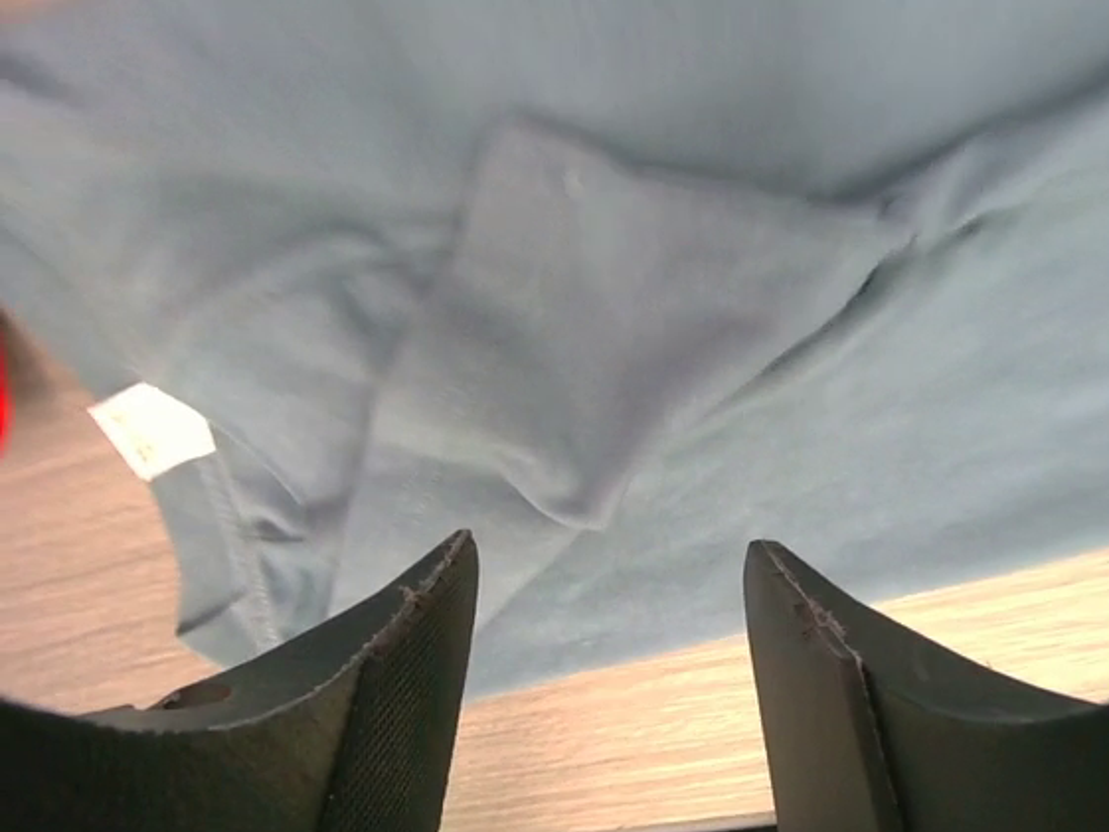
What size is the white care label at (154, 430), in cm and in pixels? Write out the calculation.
Actual span ≈ 2.9 cm
Endpoints: (132, 385), (172, 467)
Apparent span = √((172 − 132)² + (467 − 385)²) = 91 px
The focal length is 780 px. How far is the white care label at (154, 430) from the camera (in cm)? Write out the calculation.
Depth = focal length × actual span / apparent span = 780 × 2.9 / 91 = 24.9 cm
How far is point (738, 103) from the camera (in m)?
0.20
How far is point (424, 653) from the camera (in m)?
0.10
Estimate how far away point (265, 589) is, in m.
0.28
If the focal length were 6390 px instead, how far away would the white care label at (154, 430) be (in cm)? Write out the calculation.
Depth = focal length × actual span / apparent span = 6390 × 2.9 / 91 = 203.6 cm
